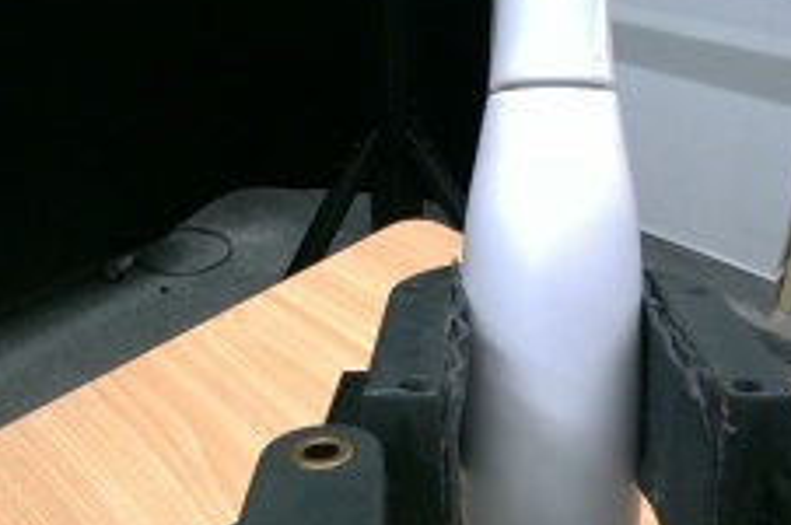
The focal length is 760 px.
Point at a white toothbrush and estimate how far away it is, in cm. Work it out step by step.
Location: (547, 390)
Edge pixels: (463, 282), (638, 284)
Apparent span = √((638 − 463)² + (284 − 282)²) = 175 px
Physical span ≈ 2.2 cm
Depth = focal length × physical span / apparent span = 760 × 2.2 / 175 = 9.6 cm
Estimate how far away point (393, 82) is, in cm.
134.6
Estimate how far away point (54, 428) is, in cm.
38.4
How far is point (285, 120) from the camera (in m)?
1.749
